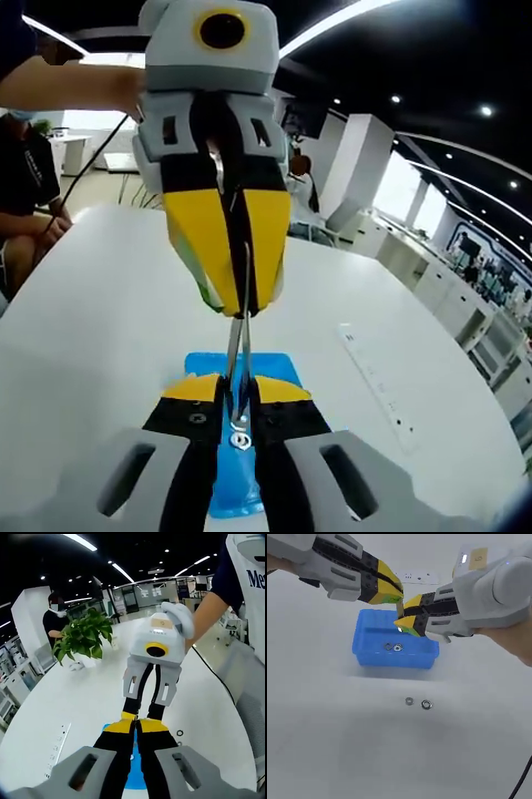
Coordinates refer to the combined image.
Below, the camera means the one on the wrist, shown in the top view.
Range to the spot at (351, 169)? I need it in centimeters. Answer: 377.4 cm.
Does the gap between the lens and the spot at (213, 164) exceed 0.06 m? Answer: Yes.
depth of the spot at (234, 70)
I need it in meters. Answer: 0.099 m.
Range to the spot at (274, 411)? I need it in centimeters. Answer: 7.5 cm.
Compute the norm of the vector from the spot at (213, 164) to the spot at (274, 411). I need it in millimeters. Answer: 101 mm.
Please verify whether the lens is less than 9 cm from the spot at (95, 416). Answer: No.
